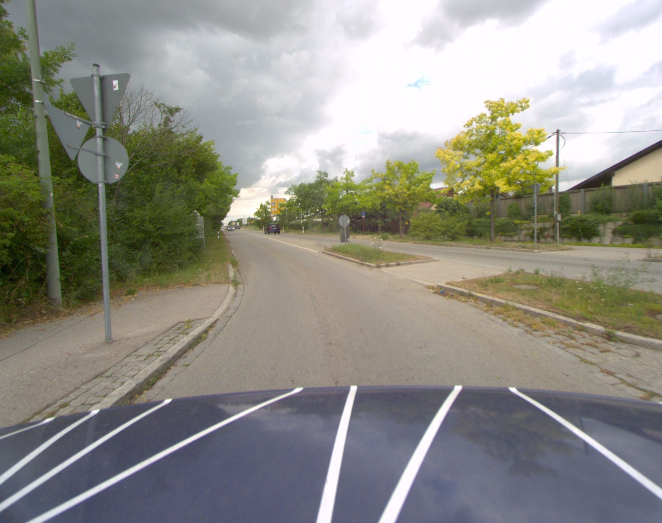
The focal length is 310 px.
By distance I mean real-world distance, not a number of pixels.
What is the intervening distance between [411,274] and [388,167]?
1613 centimetres

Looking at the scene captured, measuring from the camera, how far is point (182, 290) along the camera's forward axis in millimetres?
8184

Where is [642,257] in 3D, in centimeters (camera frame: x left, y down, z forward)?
(-1069, -11, 978)

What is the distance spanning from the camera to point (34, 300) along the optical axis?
567 centimetres

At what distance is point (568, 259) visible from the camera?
9912mm

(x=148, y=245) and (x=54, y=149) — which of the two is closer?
(x=54, y=149)

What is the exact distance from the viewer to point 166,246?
10.0 m

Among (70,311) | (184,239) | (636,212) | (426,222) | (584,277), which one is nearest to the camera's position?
(70,311)

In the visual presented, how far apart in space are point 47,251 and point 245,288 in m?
3.85

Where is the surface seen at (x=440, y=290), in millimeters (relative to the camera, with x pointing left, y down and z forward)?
(-2332, 604, 6409)

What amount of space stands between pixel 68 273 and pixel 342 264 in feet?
24.5

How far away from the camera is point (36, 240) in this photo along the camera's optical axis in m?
5.37

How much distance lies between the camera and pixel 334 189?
108ft

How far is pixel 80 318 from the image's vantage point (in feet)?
19.9

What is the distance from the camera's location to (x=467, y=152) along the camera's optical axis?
15.1 meters

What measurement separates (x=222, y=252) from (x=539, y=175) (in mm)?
17202

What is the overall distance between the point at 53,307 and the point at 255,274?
5398 millimetres

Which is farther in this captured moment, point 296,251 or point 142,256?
point 296,251

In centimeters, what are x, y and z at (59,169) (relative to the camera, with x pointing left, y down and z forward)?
(285, -99, 344)

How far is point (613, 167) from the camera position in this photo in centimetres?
2740

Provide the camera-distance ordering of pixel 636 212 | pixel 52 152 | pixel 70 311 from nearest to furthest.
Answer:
pixel 52 152 < pixel 70 311 < pixel 636 212

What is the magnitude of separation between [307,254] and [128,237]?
25.6 feet

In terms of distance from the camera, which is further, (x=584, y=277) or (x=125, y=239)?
(x=125, y=239)
